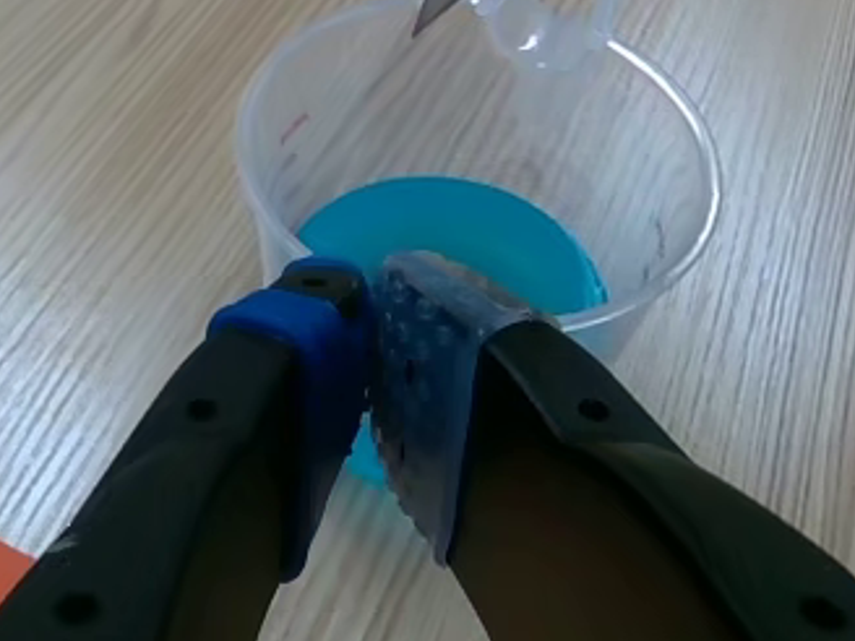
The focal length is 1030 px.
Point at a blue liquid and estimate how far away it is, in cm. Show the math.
Pixel: (483, 227)
Edge pixels: (324, 207), (592, 264)
Apparent size = √((592 - 324)² + (264 - 207)²) = 274 px
True size ≈ 6.7 cm
Depth = focal length · true size / apparent size = 1030 · 6.7 / 274 = 25.2 cm
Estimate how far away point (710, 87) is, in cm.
34.3
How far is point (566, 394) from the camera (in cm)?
7.2
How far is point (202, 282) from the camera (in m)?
0.288
